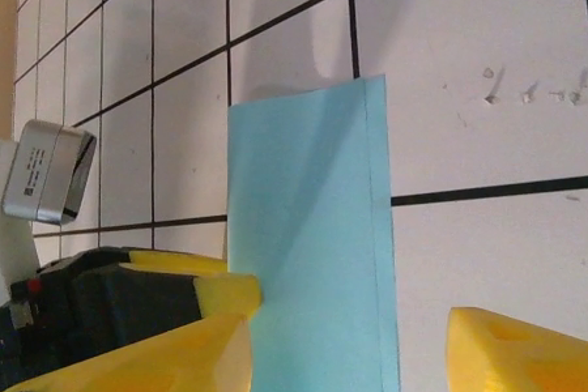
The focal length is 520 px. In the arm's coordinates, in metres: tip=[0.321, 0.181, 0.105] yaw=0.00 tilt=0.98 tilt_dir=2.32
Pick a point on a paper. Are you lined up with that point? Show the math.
Paper: pixel (310, 261)
Going straight down, the gripper lands at: (565, 295)
Offset right in the image: about -0.117 m
Offset up in the image: about 0.010 m
Image right, in the arm's axes = (cos(yaw), sin(yaw)) = (cos(0.00), sin(0.00)) = (1.000, 0.000)
Image up, in the arm's axes = (-sin(yaw), cos(yaw)) = (0.000, 1.000)
Move = offset right * image right + offset up * image up = -0.117 * (1.000, 0.000) + 0.010 * (0.000, 1.000) = (-0.117, 0.010) m
Goal = tip + move = (0.321, 0.181) + (-0.117, 0.010) = (0.204, 0.191) m
Distance to move = sqrt((-0.117)^2 + 0.010^2) = 0.117 m
Lined up (within 0.02 m)? 0.117 >= 0.02, so no
